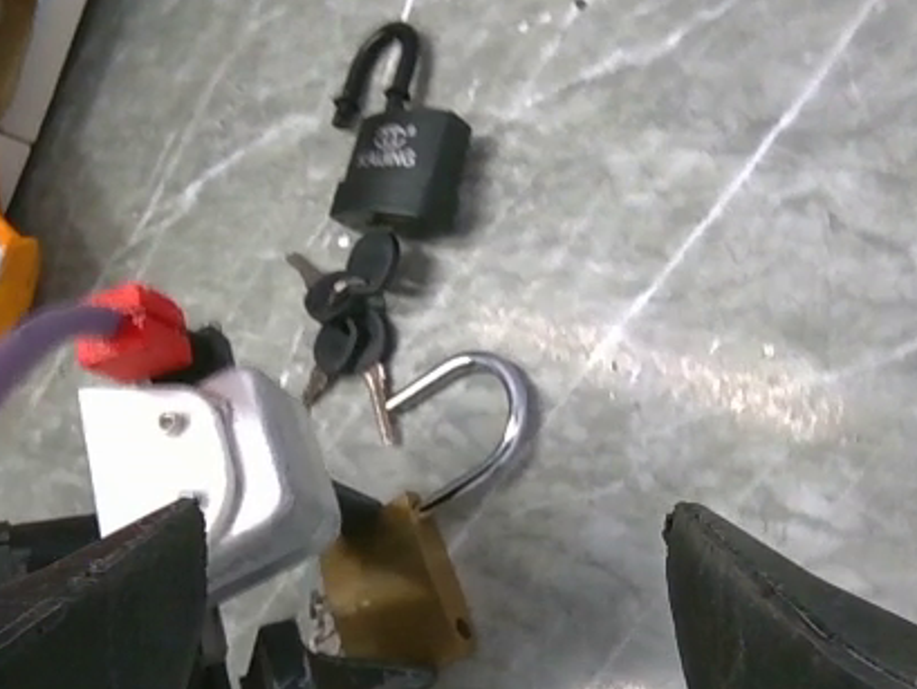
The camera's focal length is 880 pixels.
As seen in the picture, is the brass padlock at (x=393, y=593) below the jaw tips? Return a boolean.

true

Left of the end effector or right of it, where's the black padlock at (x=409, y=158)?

left

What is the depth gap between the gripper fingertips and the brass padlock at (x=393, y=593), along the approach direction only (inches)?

3.2 in

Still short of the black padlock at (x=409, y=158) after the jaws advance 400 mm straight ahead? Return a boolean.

false

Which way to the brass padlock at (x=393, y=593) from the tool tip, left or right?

left

